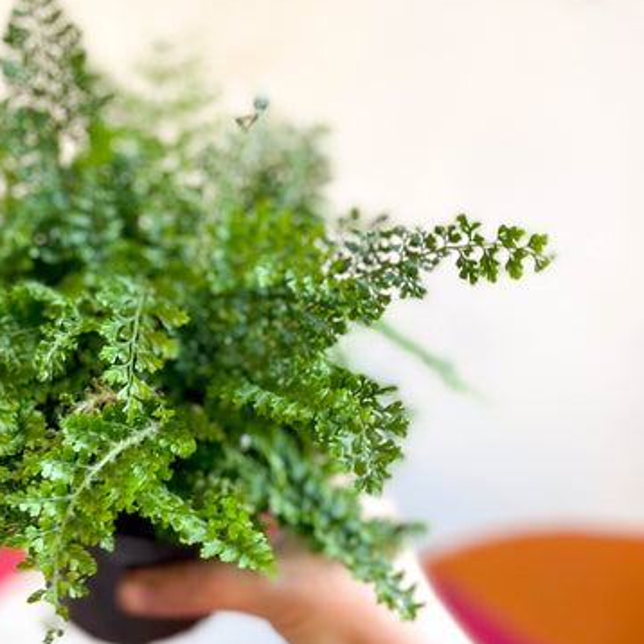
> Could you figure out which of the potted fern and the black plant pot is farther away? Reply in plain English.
Of the two, the potted fern and the black plant pot, the farther is the black plant pot.
